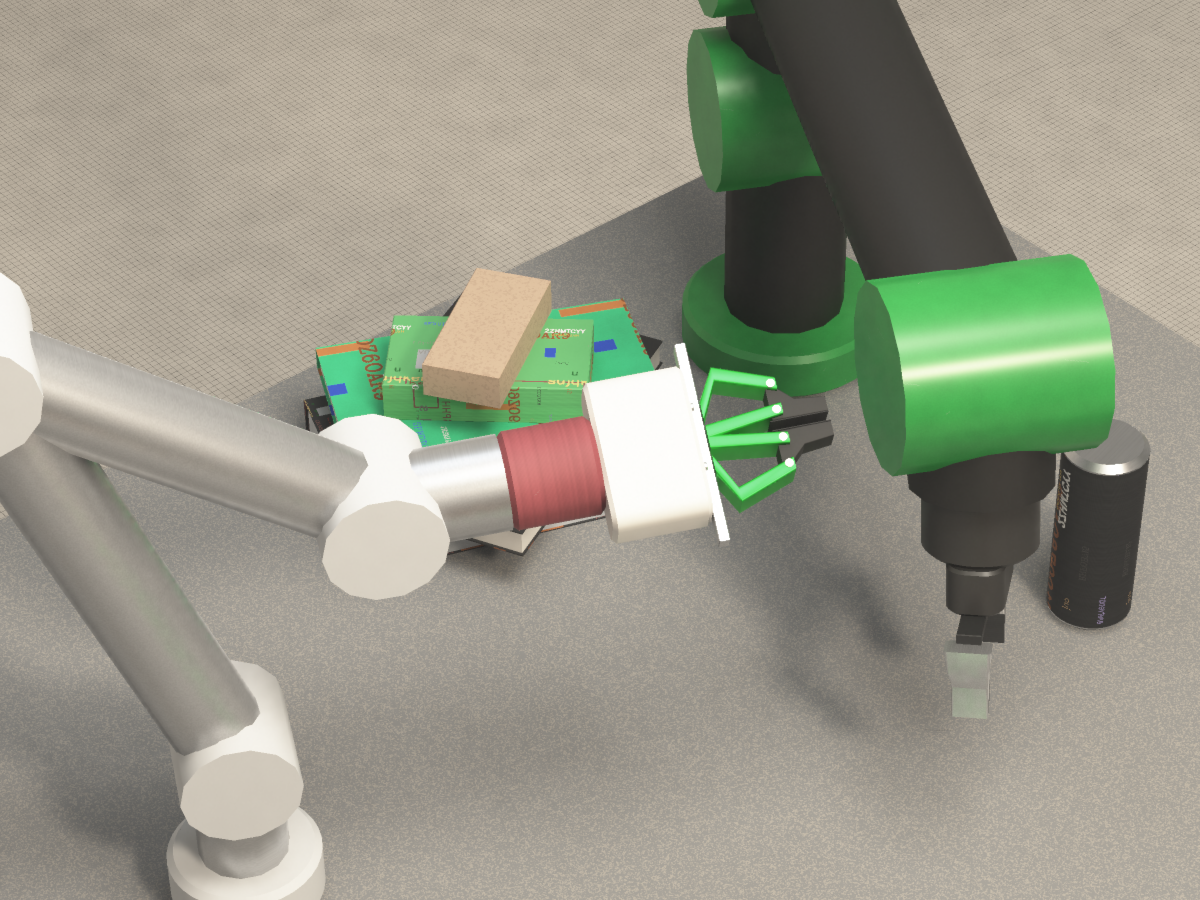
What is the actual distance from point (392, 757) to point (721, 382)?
358mm

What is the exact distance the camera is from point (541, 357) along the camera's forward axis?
2.10 meters

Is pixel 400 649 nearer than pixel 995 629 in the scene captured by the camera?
No

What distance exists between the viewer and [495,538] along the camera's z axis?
6.722 ft

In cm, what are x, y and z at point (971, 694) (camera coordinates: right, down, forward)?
(20.6, 13.6, 180.8)

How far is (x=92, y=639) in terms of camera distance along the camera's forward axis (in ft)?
6.68

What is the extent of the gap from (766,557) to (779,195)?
0.24 metres

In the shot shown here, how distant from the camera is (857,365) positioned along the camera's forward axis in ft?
5.96

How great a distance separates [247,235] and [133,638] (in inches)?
88.49

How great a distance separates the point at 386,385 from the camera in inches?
81.72

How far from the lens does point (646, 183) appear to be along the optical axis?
3.99 metres

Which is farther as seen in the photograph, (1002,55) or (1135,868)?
(1002,55)

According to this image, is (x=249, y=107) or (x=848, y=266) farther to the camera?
(x=249, y=107)

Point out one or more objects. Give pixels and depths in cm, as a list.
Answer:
- box [487, 338]: 206.9 cm

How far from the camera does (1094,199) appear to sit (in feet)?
12.97

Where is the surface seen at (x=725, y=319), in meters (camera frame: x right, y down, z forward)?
(0.086, -0.089, 2.227)

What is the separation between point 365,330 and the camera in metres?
3.77

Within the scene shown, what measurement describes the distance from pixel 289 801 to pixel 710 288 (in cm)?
61.1
